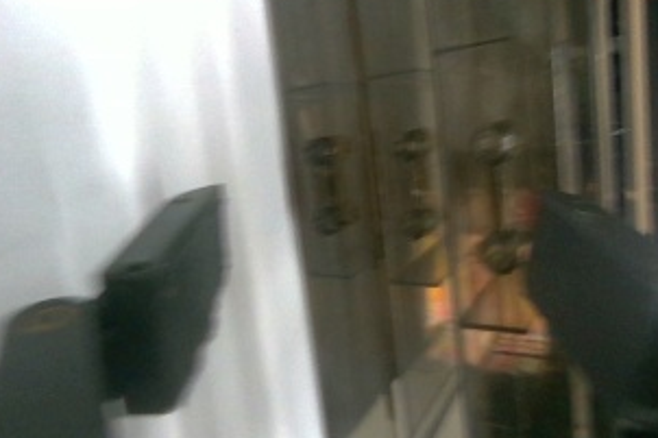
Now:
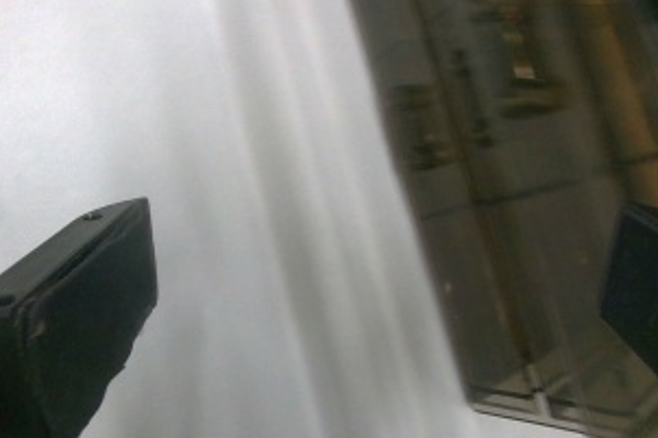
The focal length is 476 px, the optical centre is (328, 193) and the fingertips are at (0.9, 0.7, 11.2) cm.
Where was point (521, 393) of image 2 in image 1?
out of view
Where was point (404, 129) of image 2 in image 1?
[316, 186]
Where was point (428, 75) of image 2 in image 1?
[352, 134]
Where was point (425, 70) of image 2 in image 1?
[350, 128]
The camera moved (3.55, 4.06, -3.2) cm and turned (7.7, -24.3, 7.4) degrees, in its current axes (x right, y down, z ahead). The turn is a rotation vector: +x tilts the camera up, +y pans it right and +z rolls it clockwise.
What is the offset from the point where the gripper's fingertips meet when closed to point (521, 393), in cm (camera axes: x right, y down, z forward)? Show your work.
Same point in image 1: out of view, so can't triangulate
Depth by eye ≈ 17.3 cm
Right of the camera = (x - centre x) × depth / focal length = (521 - 328) × 17.3 / 476 = 7.0 cm
Down from the camera = (y - centre y) × depth / focal length = (393 - 193) × 17.3 / 476 = 7.3 cm
From the fingertips = (right, down, depth) - fingertips = (7.0, 7.3, 17.3) - (0.9, 0.7, 11.2) = (6.1, 6.6, 6.1) cm
Between the fingers? no
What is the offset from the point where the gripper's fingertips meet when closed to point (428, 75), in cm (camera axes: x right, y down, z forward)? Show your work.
Same point in image 1: (352, 134)
Lens distortion: small
Without the rotation = (352, 134) rotated by (-7.7, 24.3, -7.4) degrees = (566, 179)
Disparity in x = 566 - 428 = 138 px
Pixels from centre = 566 - 328 = 238 px
Depth = (focal length × move right - pixels from centre × move ahead) / disparity = (476 × 3.55 - 238 × (-3.2)) / 138 = (1689.8 - (-761.6)) / 138 = 2451.4 / 138 = 17.8 cm
Right of the camera = (x - centre x) × depth / focal length = (428 - 328) × 17.8 / 476 = 3.7 cm
Down from the camera = (y - centre y) × depth / focal length = (75 - 193) × 17.8 / 476 = -4.4 cm
From the fingertips = (right, down, depth) - fingertips = (3.7, -4.4, 17.8) - (0.9, 0.7, 11.2) = (2.8, -5.1, 6.6) cm
Between the fingers? no
